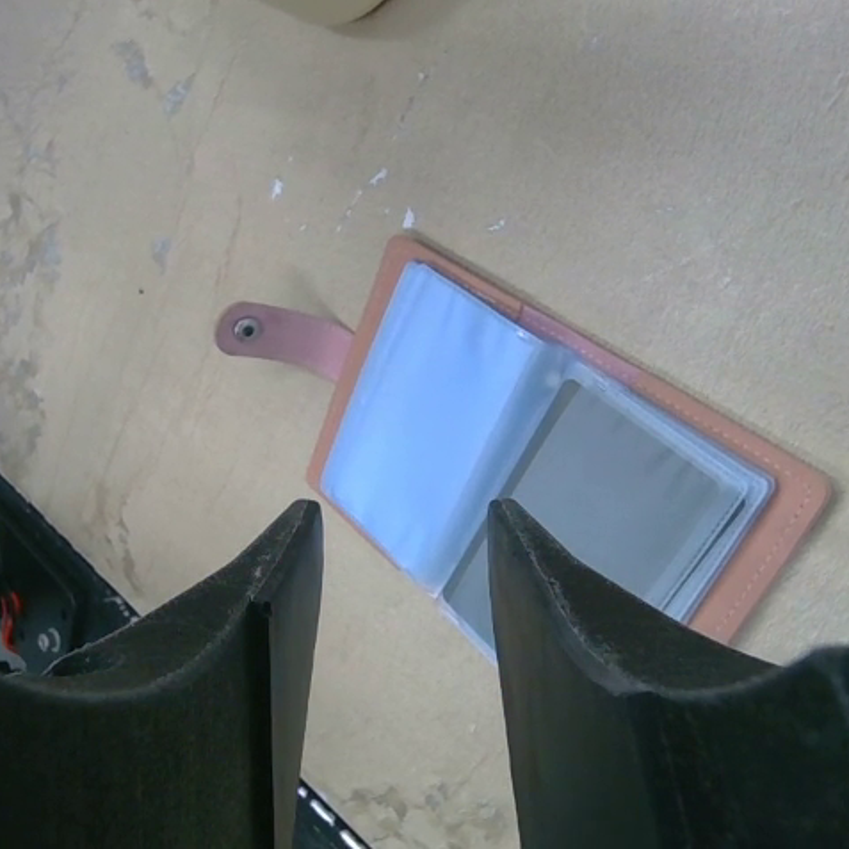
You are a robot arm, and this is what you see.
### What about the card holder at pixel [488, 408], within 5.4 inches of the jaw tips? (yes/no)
Yes

